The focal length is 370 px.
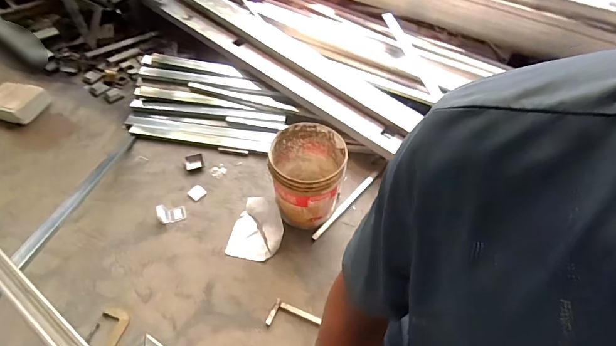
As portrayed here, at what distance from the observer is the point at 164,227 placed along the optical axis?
65.28 inches

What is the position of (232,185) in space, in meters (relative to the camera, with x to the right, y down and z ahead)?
(-0.368, 0.063, 1.787)

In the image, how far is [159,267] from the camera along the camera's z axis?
1.565m

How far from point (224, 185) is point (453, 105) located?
5.363 feet

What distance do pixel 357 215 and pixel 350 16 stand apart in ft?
4.200

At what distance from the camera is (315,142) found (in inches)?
62.92

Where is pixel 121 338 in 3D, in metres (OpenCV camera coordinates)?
(-0.676, 0.601, 1.329)

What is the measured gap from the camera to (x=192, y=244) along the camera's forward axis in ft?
5.260

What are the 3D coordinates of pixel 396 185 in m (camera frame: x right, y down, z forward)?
(0.062, 0.009, 0.258)

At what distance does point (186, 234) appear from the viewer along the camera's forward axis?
162.9cm

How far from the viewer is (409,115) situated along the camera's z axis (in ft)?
6.360

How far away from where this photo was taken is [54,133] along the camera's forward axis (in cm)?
219.2

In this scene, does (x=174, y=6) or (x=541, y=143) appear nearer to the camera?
(x=541, y=143)

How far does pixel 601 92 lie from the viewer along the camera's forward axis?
181 mm

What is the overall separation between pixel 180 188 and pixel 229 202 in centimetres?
25.9

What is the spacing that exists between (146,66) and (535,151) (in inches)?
90.53

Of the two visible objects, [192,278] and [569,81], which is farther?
[192,278]

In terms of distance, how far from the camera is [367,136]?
1807 millimetres

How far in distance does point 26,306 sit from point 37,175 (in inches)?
59.01

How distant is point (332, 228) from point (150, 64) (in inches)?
55.99

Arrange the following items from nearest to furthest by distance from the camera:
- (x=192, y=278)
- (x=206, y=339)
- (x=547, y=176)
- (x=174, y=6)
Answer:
(x=547, y=176), (x=206, y=339), (x=192, y=278), (x=174, y=6)

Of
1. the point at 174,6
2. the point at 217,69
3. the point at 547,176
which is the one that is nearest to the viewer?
the point at 547,176

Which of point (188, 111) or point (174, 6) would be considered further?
point (174, 6)
